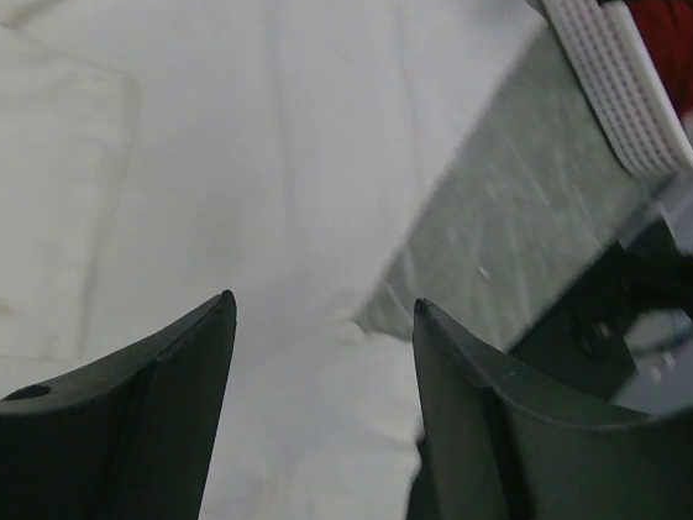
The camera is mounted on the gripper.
the spot at pixel (4, 255) camera distance (meters) = 0.28
the spot at pixel (337, 453) z-depth (meters) = 0.36
nearer item, the spot at pixel (281, 166) vs the spot at pixel (477, 224) = spot at pixel (281, 166)
the spot at pixel (215, 215) camera distance (meters) = 0.34
3D distance between the spot at pixel (4, 255) and the spot at pixel (199, 20) (meters) = 0.20
the spot at pixel (199, 20) range from camera (meters) = 0.34
the spot at pixel (164, 161) distance to camera (meters) = 0.32
